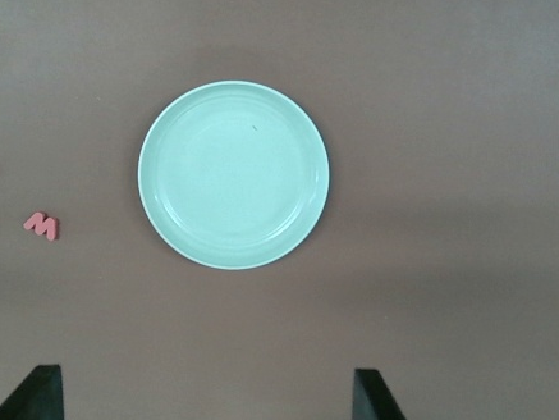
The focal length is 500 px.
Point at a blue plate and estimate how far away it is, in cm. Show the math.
Location: (234, 168)
Endpoints: (138, 174), (328, 174)
Span in pixels = 328 - 138 = 190 px
True span: about 19.7 cm
Depth = focal length * true span / span in pixels = 500 * 19.7 / 190 = 51.8 cm
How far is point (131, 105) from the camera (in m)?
0.52
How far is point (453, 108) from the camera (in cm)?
52.6
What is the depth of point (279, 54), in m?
0.52
